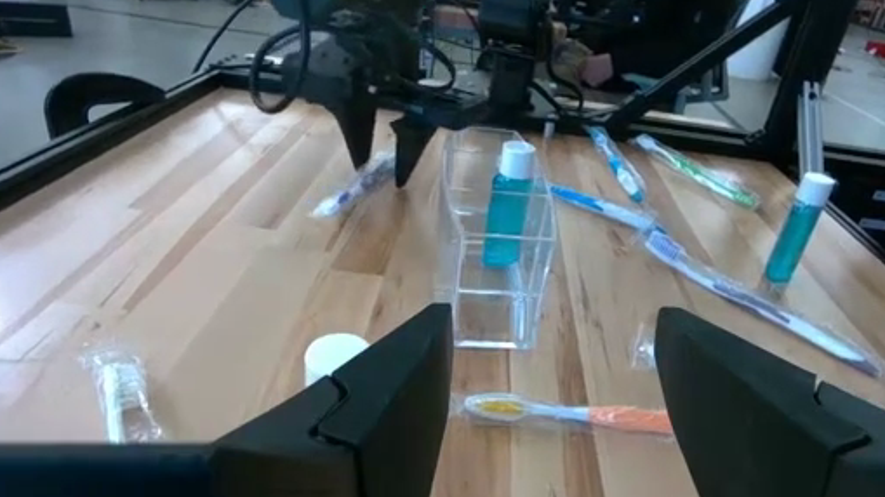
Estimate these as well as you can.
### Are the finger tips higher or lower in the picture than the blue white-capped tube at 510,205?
Lower

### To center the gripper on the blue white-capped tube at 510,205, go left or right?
Left

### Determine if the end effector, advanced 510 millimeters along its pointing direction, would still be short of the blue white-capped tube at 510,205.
No

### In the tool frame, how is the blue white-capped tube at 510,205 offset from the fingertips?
11 millimeters to the left, then 55 millimeters down, then 282 millimeters forward

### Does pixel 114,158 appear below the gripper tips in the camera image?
No

